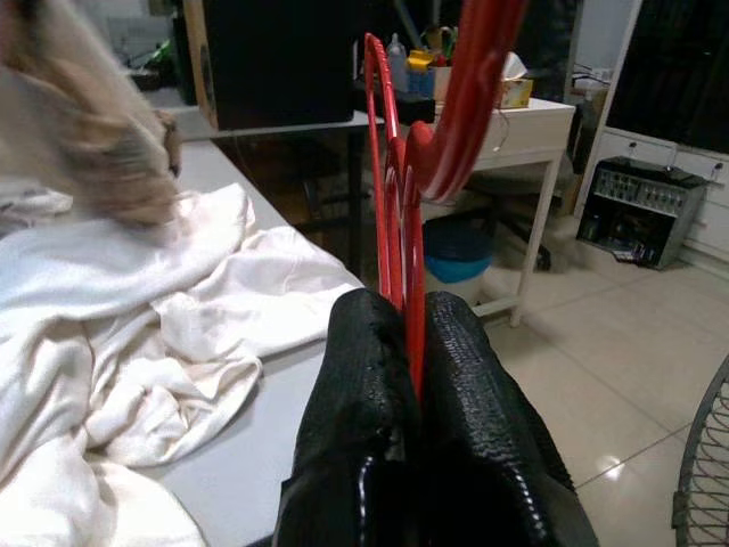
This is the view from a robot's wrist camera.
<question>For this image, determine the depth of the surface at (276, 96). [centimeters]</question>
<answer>85.3 centimeters</answer>
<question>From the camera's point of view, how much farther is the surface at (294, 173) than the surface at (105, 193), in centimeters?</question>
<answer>70.7 centimeters</answer>
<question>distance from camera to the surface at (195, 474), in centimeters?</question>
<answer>22.3 centimeters</answer>
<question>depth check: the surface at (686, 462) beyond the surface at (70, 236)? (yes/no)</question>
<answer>yes</answer>
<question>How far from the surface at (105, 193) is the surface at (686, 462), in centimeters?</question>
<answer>44.2 centimeters</answer>
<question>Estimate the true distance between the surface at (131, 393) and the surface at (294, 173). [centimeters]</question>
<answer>79.6 centimeters</answer>
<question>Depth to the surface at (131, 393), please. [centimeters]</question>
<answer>23.3 centimeters</answer>
